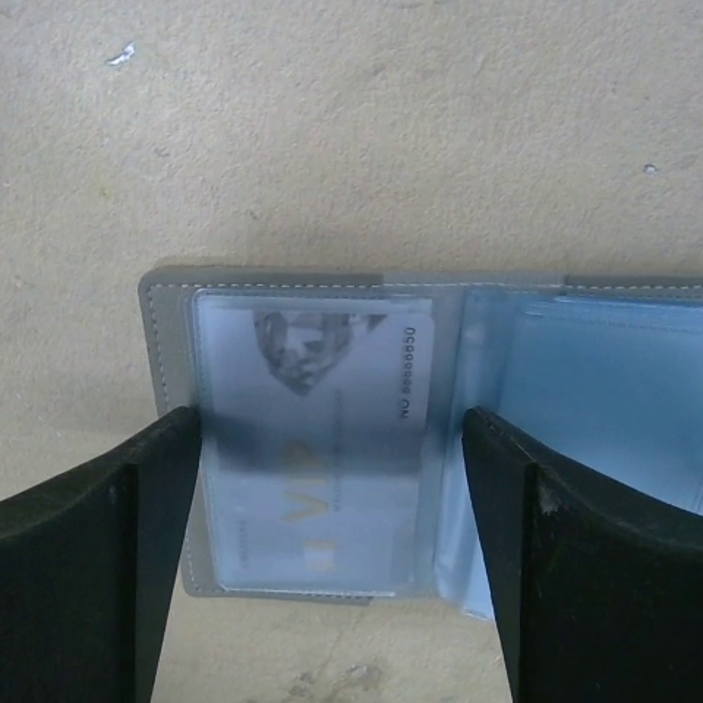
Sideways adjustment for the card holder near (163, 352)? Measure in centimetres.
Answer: 4.4 centimetres to the left
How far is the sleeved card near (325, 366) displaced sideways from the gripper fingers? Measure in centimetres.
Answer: 0.1 centimetres to the left
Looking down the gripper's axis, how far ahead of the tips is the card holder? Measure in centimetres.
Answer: 1.4 centimetres
